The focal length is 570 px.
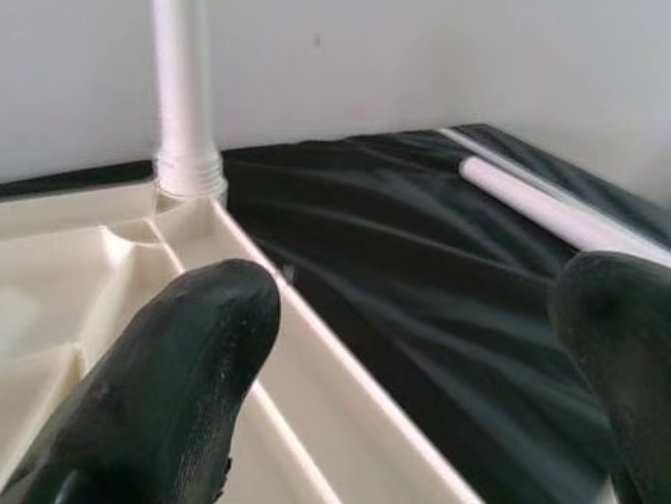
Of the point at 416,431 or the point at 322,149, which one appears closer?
the point at 416,431

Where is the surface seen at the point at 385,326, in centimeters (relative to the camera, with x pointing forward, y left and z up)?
(37.0, -3.3, -4.9)

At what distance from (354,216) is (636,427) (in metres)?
0.433

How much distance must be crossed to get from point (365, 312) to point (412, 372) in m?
0.062

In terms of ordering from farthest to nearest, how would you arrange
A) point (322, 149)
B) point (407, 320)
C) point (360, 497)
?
point (322, 149)
point (407, 320)
point (360, 497)

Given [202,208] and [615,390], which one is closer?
[615,390]

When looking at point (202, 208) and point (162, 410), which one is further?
point (202, 208)

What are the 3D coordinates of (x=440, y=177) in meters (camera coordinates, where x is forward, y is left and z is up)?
(0.599, -0.111, 0.079)

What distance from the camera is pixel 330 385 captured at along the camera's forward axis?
302mm

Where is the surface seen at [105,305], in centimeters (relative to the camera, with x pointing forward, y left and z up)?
(34.4, 13.5, -3.2)

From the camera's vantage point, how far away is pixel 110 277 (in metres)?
0.369

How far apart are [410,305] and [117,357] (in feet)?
1.127

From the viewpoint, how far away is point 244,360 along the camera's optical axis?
0.276 feet

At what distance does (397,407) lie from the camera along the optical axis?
0.302 m

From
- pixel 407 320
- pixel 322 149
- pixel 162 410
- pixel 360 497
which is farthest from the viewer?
pixel 322 149

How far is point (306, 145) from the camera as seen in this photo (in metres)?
0.617

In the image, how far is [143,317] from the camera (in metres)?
0.072

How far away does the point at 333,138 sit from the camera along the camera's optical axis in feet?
2.153

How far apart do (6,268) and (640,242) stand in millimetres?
478

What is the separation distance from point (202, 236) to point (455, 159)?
35.3 centimetres

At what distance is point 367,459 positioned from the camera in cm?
26.4

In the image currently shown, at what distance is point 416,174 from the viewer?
0.598 m

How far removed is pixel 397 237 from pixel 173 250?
0.184 m
